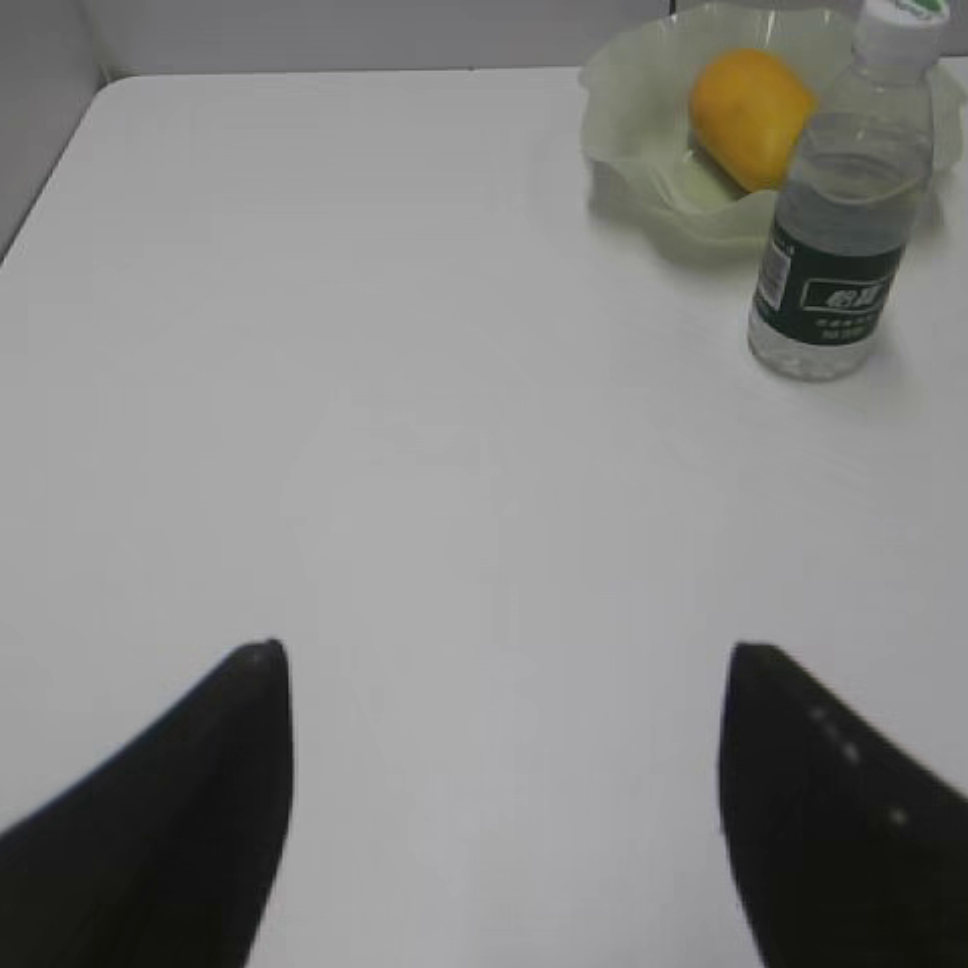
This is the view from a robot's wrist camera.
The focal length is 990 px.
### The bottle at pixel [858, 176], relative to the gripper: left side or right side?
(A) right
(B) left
(A) right

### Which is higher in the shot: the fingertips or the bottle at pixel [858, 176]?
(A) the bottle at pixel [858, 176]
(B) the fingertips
(A) the bottle at pixel [858, 176]

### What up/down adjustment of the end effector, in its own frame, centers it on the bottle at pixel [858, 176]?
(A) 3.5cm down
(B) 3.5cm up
(B) 3.5cm up

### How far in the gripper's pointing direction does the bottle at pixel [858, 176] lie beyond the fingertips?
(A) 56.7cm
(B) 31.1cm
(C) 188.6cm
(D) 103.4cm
(B) 31.1cm

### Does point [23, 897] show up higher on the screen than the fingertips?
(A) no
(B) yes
(A) no

